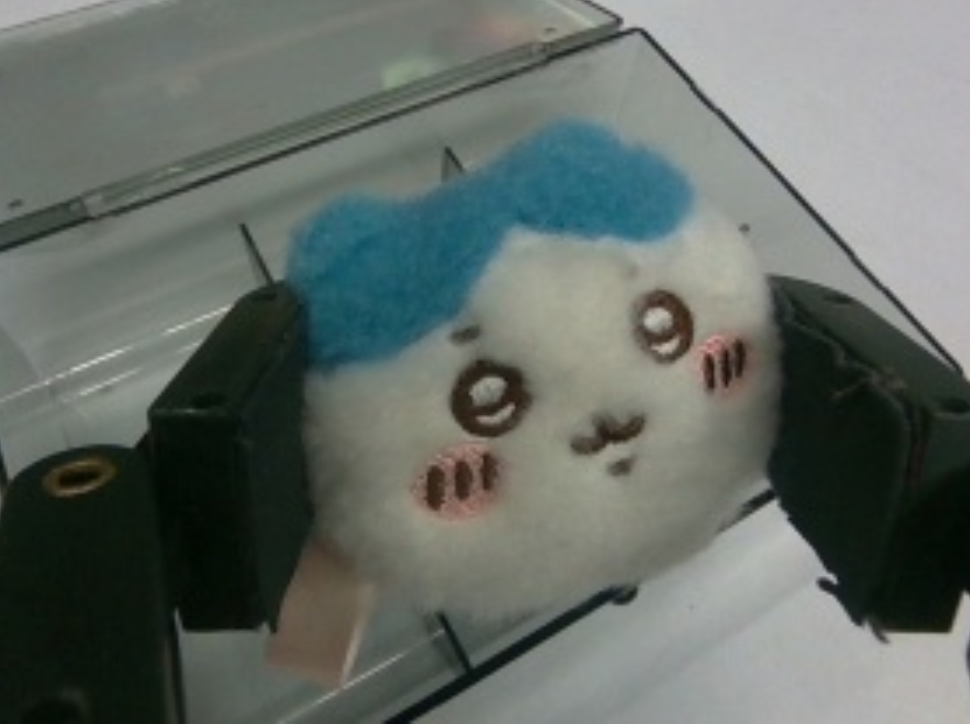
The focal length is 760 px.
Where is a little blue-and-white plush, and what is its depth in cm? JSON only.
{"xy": [544, 382], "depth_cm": 7.4}
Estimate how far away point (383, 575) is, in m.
0.076
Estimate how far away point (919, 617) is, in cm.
7.2
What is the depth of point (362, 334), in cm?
7.6
